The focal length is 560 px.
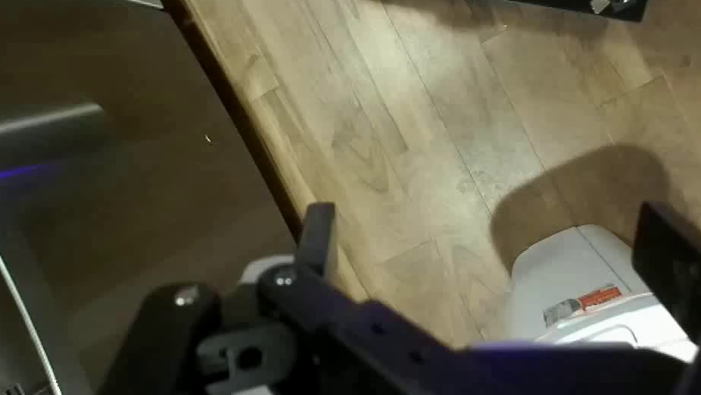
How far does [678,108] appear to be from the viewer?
3.683 ft

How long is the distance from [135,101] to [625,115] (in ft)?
3.216

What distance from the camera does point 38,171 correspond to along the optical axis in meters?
0.747

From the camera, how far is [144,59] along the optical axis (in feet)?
3.566

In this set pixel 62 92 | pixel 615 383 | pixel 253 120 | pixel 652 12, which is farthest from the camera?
pixel 253 120

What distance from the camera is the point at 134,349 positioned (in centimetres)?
9.7

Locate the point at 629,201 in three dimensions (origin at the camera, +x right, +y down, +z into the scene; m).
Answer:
(0.610, 0.008, 1.181)

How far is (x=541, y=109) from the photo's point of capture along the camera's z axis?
3.912ft

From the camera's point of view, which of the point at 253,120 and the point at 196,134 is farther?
the point at 253,120

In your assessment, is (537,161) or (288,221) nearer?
(537,161)

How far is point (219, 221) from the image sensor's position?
1070 mm

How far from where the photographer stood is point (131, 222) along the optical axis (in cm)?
86.2

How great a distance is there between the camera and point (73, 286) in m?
0.718

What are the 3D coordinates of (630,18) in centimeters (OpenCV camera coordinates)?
(56.2, -35.8, 106.6)

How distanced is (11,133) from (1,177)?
0.238ft

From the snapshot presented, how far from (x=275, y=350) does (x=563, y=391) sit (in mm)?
58

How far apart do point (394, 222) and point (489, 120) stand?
32.6cm

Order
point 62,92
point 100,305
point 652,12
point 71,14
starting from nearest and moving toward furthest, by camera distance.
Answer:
point 100,305
point 62,92
point 71,14
point 652,12

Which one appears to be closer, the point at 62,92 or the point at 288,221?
the point at 62,92

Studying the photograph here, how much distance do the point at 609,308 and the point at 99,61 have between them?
885 millimetres

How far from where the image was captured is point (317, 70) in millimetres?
1302

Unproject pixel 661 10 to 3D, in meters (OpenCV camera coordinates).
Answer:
(0.643, -0.387, 1.097)
